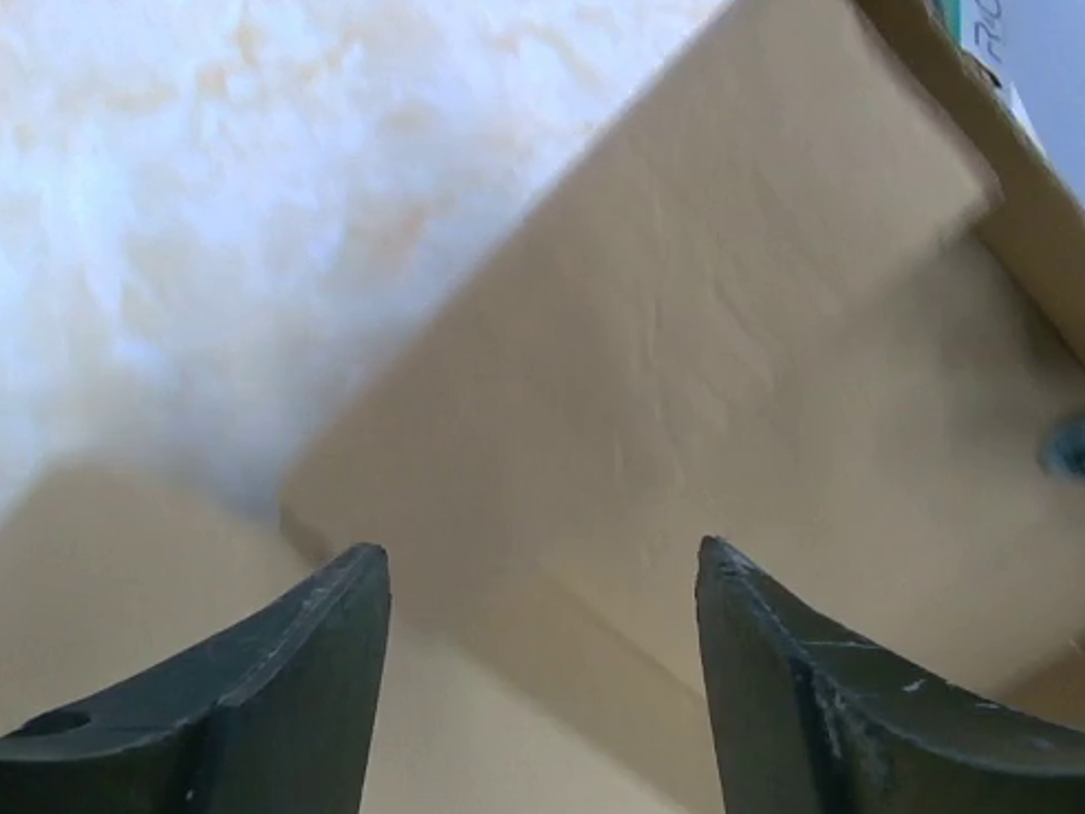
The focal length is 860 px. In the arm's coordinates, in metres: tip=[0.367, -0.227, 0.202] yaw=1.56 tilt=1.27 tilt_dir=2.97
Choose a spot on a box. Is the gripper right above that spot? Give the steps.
Box: at (799, 320)
Spot straight below the gripper: (307, 673)
Offset right in the picture ≈ 0.060 m
Offset up in the picture ≈ 0.060 m
Picture right, in the arm's axes = (cos(yaw), sin(yaw)) = (cos(1.56), sin(1.56)) = (0.011, 1.000)
Picture up, in the arm's axes = (-sin(yaw), cos(yaw)) = (-1.000, 0.011)
Move = offset right · picture right + offset up · picture up = 0.060 · (0.011, 1.000) + 0.060 · (-1.000, 0.011) = (-0.059, 0.061) m
New position = tip + move = (0.367, -0.227) + (-0.059, 0.061) = (0.308, -0.166) m
Distance to move = √((-0.059)² + 0.061²) = 0.085 m
Lined up (within 0.02 m)? 0.085 ≥ 0.02, so no
